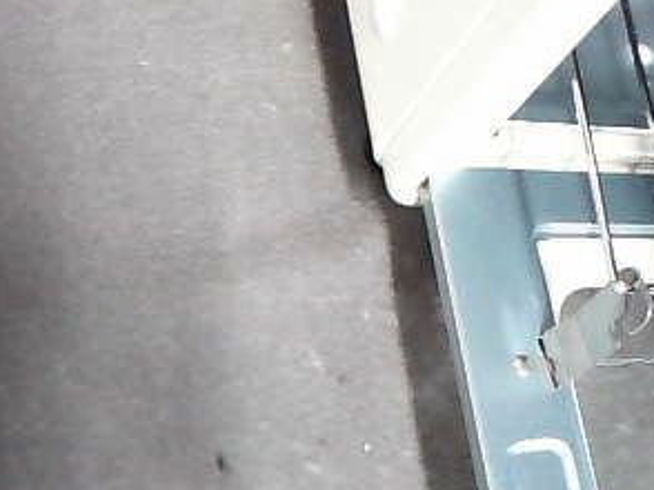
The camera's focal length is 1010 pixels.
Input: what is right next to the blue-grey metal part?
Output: a white panel with a rounded corner is right next to it.
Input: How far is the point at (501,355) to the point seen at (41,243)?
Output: Around 12.4 centimeters, point to point.
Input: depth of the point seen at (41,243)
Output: Maybe 27.7 centimeters.
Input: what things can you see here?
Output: grey surface, white panel, blue-grey metal frame, thin metal rods, metal bracket
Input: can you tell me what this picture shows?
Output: it's a close-up of a grey speckled surface on the left, with a white panel and a blue-grey metal frame with thin rods on the right.
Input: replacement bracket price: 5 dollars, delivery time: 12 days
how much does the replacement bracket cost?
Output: the replacement bracket costs 5 dollars.
